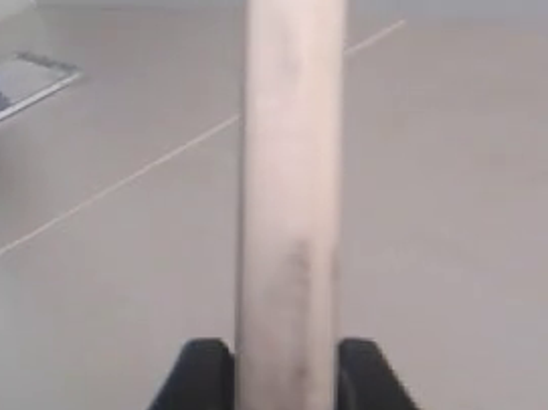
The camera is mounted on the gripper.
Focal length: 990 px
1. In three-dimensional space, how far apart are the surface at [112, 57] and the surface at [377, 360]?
approx. 42.7 inches
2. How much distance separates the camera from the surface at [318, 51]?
approx. 3.5 inches
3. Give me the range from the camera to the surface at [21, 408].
approx. 19.3 inches
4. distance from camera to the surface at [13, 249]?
approx. 27.7 inches
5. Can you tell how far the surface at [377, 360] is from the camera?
approx. 4.4 inches
